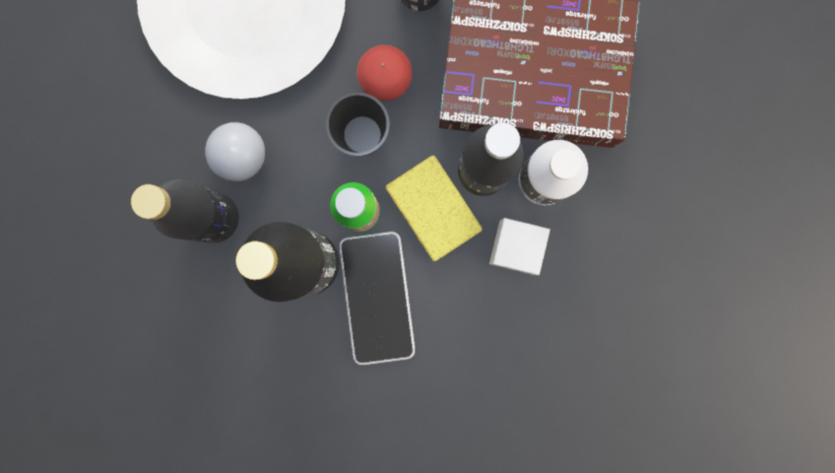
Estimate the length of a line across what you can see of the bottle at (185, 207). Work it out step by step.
Actual span ~ 5.7 cm
Edge pixels: (178, 238), (192, 182)
Span in the image = sqrt((192 - 178)**2 + (238 - 182)**2) = 58 px
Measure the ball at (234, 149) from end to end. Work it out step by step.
Actual span ~ 6.5 cm
Edge pixels: (234, 122), (234, 180)
Span in the image = 180 - 122 = 58 px
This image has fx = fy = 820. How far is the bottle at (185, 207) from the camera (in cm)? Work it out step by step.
Distance = focal length * actual span / span in the image = 820 * 5.7 / 58 = 80.6 cm
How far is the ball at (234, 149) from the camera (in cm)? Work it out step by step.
Distance = focal length * actual span / span in the image = 820 * 6.5 / 58 = 91.9 cm
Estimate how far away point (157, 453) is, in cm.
95.3
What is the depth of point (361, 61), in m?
0.924
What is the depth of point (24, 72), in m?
0.971
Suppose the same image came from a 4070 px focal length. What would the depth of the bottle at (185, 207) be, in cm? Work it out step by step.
Distance = focal length * actual span / span in the image = 4070 * 5.7 / 58 = 400.0 cm
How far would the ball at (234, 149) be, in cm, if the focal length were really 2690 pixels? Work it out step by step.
Distance = focal length * actual span / span in the image = 2690 * 6.5 / 58 = 301.5 cm
